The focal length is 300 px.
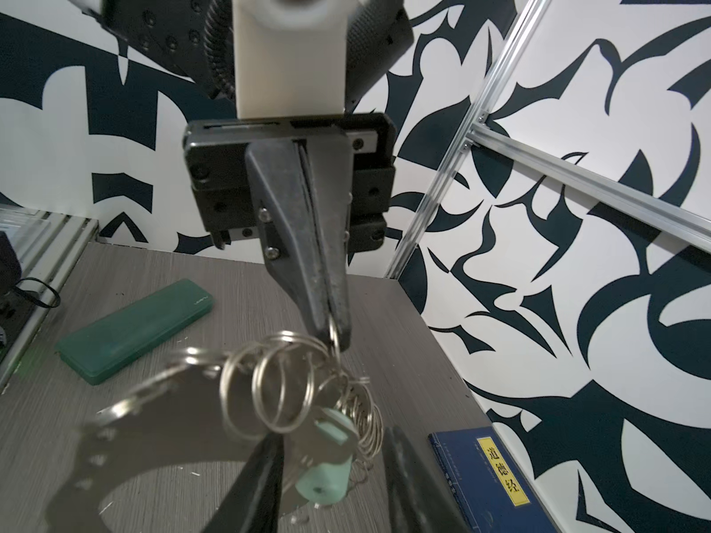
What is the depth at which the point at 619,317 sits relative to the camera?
1.548 feet

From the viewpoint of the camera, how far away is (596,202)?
512mm

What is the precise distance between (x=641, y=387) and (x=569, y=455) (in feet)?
0.492

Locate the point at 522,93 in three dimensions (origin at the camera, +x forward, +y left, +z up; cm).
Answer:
(64.5, -34.1, 33.4)

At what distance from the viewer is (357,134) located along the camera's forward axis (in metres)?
0.149

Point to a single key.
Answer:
[328, 465]

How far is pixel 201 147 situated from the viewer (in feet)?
0.383

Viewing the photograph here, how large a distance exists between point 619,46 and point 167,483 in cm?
85.1

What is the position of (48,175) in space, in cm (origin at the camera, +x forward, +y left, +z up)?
(50.2, 55.2, 15.4)

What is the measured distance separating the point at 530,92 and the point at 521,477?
66.1 cm

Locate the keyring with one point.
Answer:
(310, 385)

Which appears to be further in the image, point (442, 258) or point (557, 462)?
point (442, 258)

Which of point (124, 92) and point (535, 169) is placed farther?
point (535, 169)

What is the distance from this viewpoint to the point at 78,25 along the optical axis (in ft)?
1.378

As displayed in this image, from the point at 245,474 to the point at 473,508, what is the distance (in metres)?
0.473

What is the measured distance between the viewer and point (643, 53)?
48.4 centimetres

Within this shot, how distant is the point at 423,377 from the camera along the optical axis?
597mm

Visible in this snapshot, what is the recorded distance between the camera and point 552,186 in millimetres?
572

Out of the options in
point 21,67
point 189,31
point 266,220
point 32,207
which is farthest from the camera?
point 32,207
